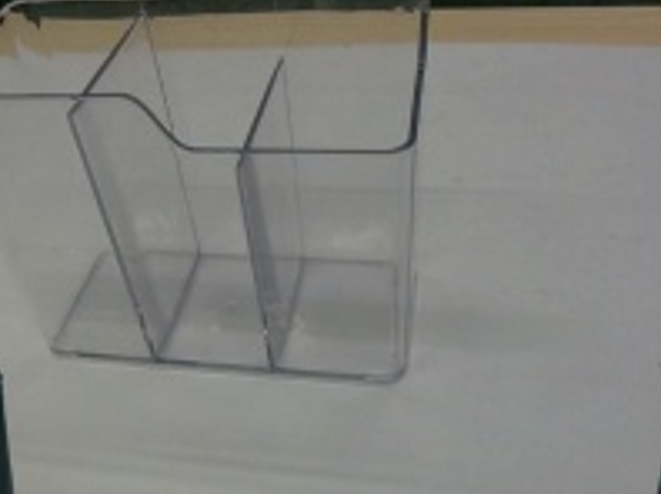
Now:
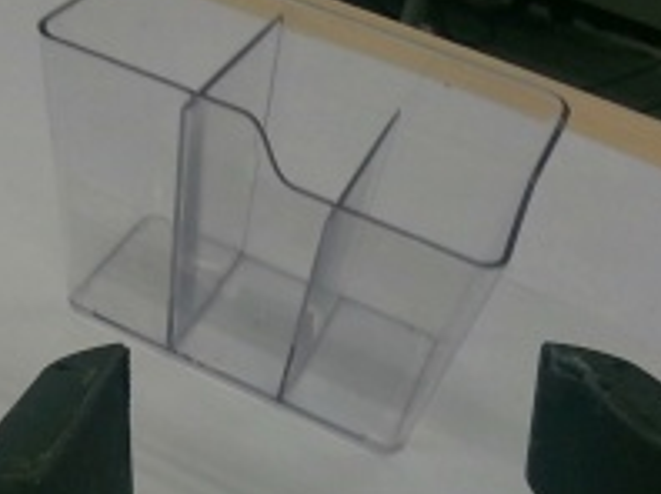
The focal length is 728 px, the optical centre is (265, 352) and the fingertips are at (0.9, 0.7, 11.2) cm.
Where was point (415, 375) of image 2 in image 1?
[393, 303]
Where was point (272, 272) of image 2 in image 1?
[233, 260]
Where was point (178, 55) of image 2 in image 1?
[56, 73]
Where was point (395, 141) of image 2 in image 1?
[289, 81]
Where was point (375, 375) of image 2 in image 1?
[359, 317]
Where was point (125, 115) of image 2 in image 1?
[27, 145]
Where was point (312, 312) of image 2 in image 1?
[271, 275]
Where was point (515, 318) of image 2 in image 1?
[484, 222]
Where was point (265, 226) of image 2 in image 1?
[215, 223]
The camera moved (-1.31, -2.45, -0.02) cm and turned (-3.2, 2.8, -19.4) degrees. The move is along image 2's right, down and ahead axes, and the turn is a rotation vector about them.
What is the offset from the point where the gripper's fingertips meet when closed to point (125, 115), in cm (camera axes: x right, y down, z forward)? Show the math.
Same point in image 1: (27, 145)
Lens distortion: small
Corrected for the turn = (27, 145) rotated by (3.2, -2.8, 19.4) degrees = (75, 21)
Disparity in y = 21 - 115 = -94 px
Pixels from centre = 21 - 352 = -331 px
Depth = (focal length · move down - pixels from centre · move ahead) / disparity = (728 · (-2.45) - (-331) · (-0.02)) / (-94) = (-1783.6 - 6.62) / (-94) = -1790.22 / (-94) = 19.0 cm
Right of the camera = (x - centre x) · depth / focal length = (125 - 265) · 19.0 / 728 = -3.7 cm
Down from the camera = (y - centre y) · depth / focal length = (115 - 352) · 19.0 / 728 = -6.2 cm
From the fingertips = (right, down, depth) - fingertips = (-3.7, -6.2, 19.0) - (0.9, 0.7, 11.2) = (-4.6, -6.9, 7.8) cm
Between the fingers? no
